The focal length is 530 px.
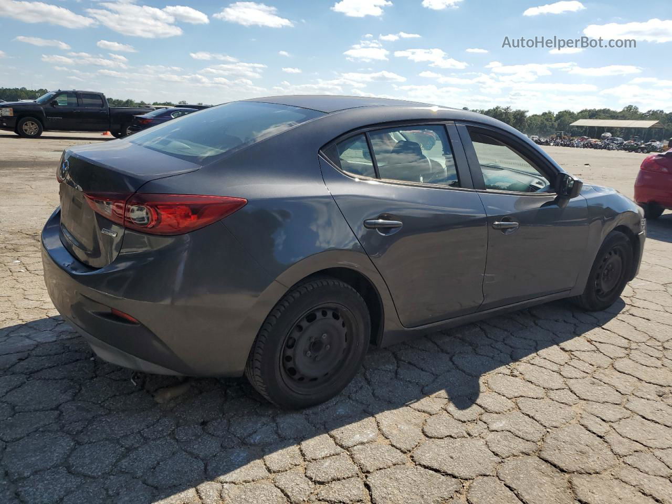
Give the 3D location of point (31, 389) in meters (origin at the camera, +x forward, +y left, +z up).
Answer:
(2.74, 1.56, -0.71)

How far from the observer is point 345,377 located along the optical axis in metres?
2.88

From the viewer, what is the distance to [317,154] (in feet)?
8.82

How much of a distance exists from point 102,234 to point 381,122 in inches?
61.6

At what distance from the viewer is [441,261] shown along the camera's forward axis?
3064 mm

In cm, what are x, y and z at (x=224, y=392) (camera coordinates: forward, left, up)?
(286, 60, -75)

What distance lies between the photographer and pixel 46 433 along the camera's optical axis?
2.40 m

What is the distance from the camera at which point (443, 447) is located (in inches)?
100

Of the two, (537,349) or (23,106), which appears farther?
(23,106)

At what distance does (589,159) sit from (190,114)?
34.1 m

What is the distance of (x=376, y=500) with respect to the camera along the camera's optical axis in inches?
85.4

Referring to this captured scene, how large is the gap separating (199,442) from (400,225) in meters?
1.45

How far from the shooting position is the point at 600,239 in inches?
163

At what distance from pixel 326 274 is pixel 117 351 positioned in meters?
1.03

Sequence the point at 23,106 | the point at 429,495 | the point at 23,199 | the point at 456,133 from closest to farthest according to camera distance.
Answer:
the point at 429,495 → the point at 456,133 → the point at 23,199 → the point at 23,106

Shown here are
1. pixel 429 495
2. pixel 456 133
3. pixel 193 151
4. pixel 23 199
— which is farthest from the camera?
pixel 23 199

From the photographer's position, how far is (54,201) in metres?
7.43

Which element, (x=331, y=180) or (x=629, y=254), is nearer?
(x=331, y=180)

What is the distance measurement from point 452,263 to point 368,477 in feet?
4.39

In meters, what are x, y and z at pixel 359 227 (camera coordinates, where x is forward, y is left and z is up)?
(2.68, -0.12, 0.13)

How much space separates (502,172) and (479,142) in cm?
31

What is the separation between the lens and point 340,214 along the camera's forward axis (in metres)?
2.62
